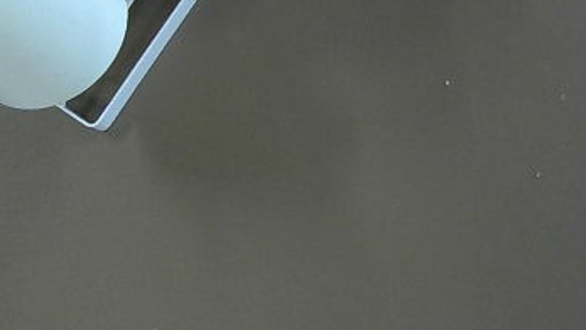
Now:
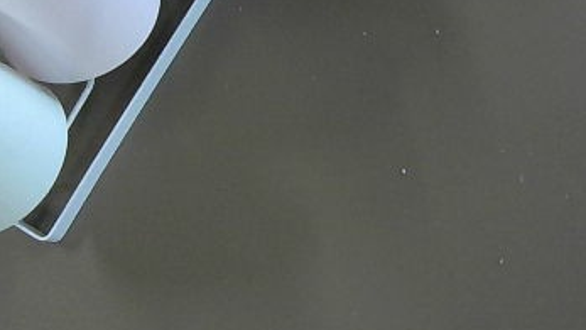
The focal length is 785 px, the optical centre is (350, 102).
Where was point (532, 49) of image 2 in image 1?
out of view
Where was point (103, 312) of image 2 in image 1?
[145, 200]
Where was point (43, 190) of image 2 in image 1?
[98, 70]
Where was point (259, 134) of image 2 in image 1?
[305, 39]
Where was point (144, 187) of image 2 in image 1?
[190, 83]
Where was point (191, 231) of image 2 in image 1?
[234, 128]
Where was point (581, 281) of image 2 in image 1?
out of view
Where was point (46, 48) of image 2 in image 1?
out of view
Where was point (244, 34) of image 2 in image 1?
out of view
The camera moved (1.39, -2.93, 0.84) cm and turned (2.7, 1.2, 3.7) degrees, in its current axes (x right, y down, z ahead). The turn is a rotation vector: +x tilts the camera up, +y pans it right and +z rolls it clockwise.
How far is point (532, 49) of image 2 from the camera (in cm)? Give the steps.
Match in image 1: out of view, so can't triangulate
Depth by eye ≈ 41.8 cm
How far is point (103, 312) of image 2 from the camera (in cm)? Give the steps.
Match in image 1: (145, 200)
Lens distortion: small
Without the rotation = (145, 200) rotated by (-2.7, -1.2, -3.7) degrees = (134, 252)
Parallax in y = 252 − 312 = -60 px
Pixels from centre = 252 − 102 = 150 px
Depth = (focal length × move down − pixels from centre × move ahead) / parallax = (785 × (-2.93) − 150 × 0.84) / (-60) = (-2300.05 − 126) / (-60) = -2426.05 / (-60) = 40.4 cm
